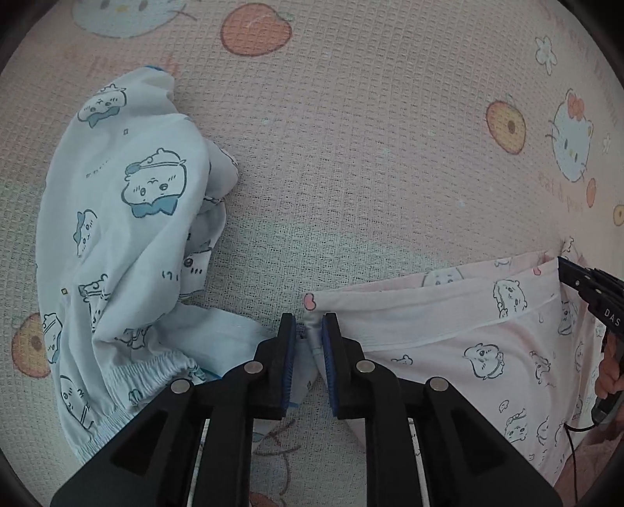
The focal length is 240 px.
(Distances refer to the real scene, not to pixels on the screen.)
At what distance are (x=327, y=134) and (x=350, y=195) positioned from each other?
0.133 ft

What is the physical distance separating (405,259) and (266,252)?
7.7cm

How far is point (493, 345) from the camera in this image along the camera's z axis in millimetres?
118

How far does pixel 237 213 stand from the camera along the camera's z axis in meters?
0.13

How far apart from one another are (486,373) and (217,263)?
0.616ft

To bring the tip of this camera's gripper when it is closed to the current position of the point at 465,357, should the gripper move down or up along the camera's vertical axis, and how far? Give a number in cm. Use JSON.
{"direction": "down", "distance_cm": 2.8}

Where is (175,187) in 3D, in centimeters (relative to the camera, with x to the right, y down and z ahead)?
(-5.9, -3.1, 9.2)

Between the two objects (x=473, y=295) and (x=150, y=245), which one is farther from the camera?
(x=473, y=295)

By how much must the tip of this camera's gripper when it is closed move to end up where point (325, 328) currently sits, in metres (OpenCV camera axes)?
(0.008, -0.002, -0.022)

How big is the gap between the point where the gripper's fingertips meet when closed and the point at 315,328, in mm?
10

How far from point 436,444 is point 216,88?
21.1cm

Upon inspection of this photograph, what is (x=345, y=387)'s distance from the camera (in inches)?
2.91

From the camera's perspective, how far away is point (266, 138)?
0.13 meters

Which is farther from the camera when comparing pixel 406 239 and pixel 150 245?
pixel 406 239

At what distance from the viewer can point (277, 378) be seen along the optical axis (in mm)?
77

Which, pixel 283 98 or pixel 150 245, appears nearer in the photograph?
pixel 150 245

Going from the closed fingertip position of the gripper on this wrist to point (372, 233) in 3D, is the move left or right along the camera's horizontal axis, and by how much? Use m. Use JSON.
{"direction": "right", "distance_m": 0.035}

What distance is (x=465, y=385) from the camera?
0.380ft

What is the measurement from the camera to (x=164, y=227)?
0.09m

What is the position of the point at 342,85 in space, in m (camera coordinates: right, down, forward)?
(0.022, -0.112, 0.124)

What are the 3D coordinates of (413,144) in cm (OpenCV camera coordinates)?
(6.7, -7.2, 12.9)

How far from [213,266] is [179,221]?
0.04m

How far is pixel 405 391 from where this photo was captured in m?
0.07

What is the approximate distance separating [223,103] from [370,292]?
0.482 feet

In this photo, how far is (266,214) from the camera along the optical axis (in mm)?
127
